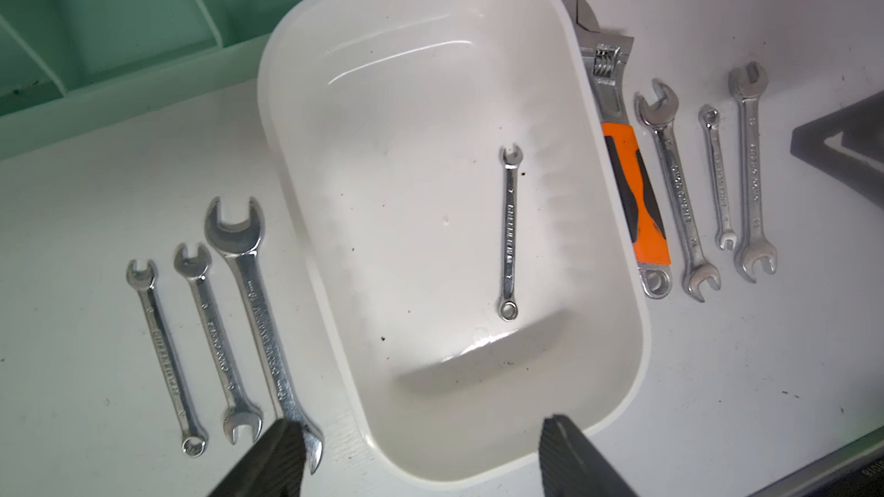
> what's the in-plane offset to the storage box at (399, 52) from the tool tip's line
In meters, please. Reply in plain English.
0.018 meters to the left and 0.067 meters up in the tool frame.
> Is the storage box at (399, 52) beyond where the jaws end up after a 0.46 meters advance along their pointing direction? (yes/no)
No.
